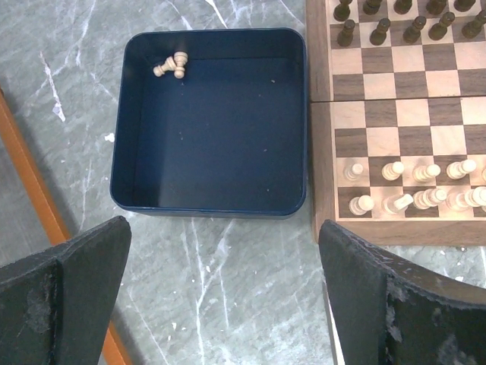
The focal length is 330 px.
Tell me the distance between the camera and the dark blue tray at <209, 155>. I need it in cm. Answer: 36.4
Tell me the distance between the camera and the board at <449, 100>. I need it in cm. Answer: 32.1
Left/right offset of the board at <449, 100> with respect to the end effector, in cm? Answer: right: 21.4
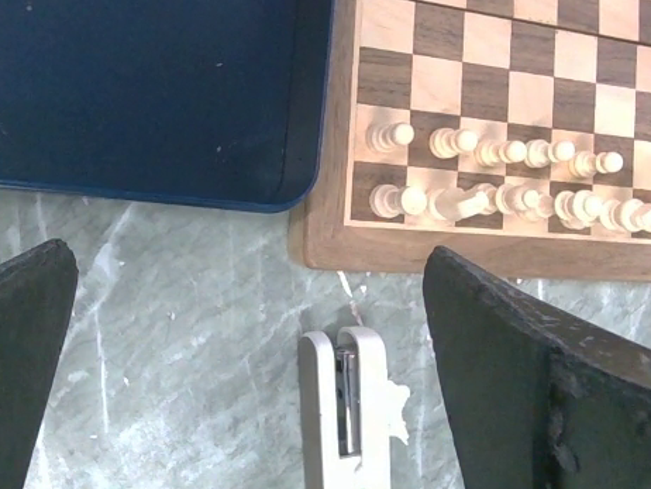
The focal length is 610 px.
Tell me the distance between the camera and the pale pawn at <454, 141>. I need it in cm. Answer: 30.4
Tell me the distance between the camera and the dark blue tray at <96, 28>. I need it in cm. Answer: 29.8
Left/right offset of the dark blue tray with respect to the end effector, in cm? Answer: left: 8.1
